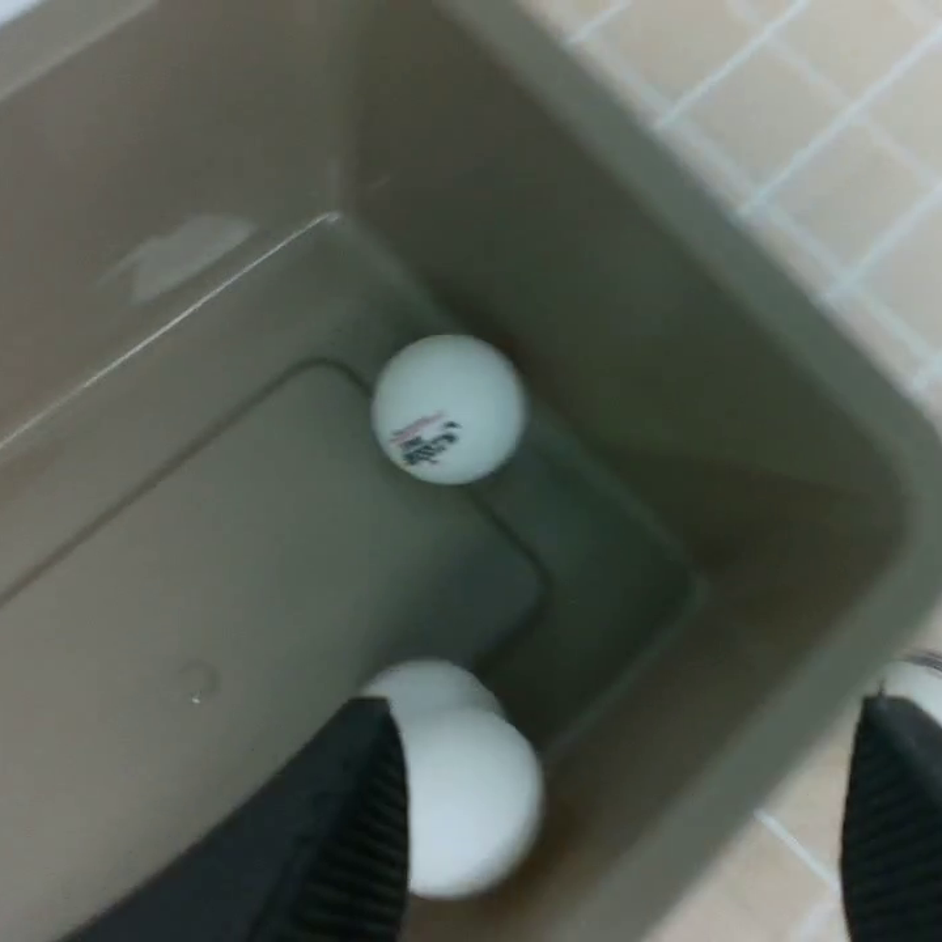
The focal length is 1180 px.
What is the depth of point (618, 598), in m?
0.348
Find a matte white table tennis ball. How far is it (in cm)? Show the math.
Location: (421, 684)
Opposite edges: (368, 695), (483, 684)
Apparent size = √((483 - 368)² + (695 - 684)²) = 116 px
True size ≈ 3.0 cm
Distance = focal length × true size / apparent size = 1180 × 3.0 / 116 = 30.5 cm
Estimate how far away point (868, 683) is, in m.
0.261
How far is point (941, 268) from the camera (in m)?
0.402
